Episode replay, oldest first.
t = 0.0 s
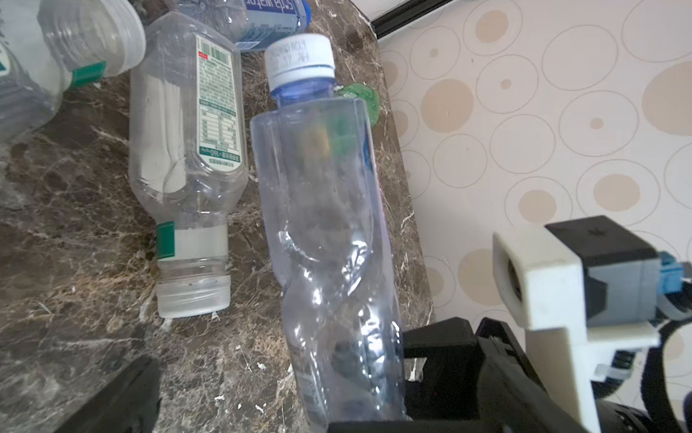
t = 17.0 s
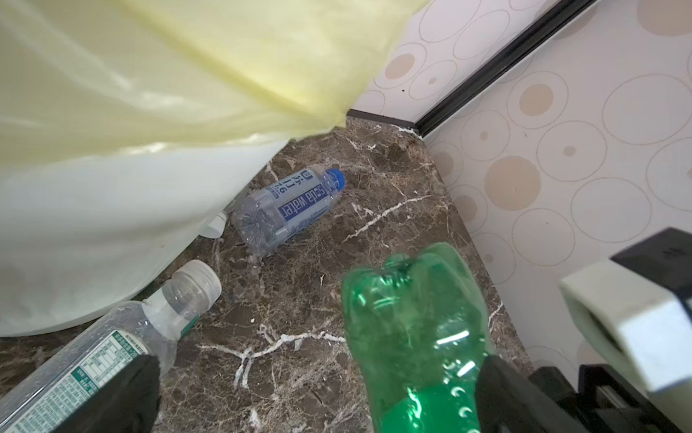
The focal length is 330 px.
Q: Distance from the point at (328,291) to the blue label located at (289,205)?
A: approx 120mm
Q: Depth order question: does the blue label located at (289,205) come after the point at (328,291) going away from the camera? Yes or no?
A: no
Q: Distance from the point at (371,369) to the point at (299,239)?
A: Best guess: 258mm.
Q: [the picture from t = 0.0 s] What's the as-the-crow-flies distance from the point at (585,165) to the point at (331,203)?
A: Somewhere around 622mm.
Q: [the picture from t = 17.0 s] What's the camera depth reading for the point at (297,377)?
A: 335mm.
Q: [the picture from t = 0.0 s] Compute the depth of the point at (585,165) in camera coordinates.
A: Somewhere near 593mm.
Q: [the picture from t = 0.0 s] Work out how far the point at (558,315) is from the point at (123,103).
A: The distance is about 250mm.
